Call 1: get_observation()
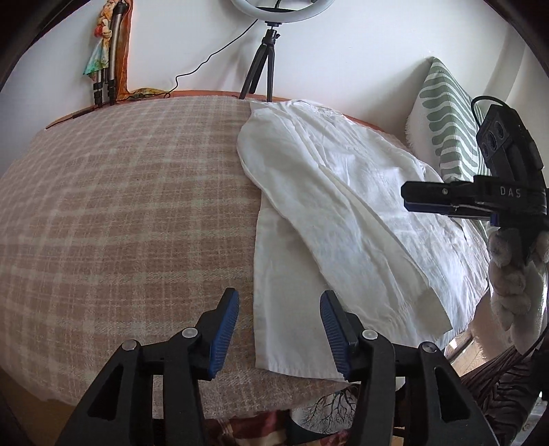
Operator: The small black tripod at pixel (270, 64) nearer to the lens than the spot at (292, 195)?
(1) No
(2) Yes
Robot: 1
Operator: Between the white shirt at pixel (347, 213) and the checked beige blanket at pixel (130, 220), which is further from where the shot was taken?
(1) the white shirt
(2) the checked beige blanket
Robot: 1
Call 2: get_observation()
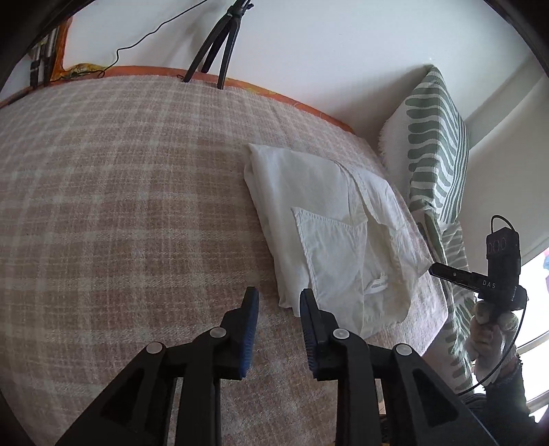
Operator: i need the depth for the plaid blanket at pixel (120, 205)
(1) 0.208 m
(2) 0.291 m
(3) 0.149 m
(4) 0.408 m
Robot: 3
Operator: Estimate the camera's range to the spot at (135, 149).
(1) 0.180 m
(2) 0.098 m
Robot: 1
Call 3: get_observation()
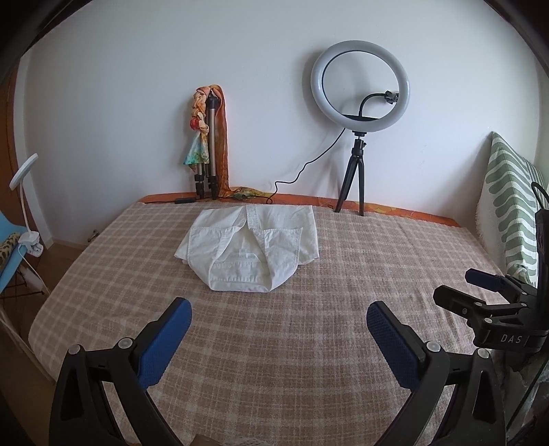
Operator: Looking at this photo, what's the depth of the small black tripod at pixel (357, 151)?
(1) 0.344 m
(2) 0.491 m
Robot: 2
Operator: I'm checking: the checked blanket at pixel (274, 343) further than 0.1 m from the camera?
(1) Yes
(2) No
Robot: 1
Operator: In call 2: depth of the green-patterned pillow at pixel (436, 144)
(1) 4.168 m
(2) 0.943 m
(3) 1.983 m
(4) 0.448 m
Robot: 4
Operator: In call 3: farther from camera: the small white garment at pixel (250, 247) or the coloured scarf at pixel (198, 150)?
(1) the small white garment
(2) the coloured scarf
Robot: 2
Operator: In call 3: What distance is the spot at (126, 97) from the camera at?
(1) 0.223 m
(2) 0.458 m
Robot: 2
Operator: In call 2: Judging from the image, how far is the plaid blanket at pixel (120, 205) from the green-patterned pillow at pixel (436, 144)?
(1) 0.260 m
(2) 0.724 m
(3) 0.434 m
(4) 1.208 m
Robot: 2
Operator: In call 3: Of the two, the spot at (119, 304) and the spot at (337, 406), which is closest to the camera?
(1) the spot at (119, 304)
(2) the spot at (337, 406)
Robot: 2
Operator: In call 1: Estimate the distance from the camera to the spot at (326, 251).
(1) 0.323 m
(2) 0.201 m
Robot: 2
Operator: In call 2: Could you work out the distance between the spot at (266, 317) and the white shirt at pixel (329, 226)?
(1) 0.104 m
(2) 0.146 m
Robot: 1
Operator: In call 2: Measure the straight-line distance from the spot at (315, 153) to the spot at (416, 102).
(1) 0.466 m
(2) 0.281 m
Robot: 1
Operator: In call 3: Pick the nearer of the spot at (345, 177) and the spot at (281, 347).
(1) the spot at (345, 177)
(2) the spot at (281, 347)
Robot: 2
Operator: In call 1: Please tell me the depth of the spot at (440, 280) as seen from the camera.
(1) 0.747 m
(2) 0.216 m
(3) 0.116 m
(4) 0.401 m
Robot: 2
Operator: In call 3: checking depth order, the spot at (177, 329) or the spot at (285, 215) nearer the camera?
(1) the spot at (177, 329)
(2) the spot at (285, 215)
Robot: 1
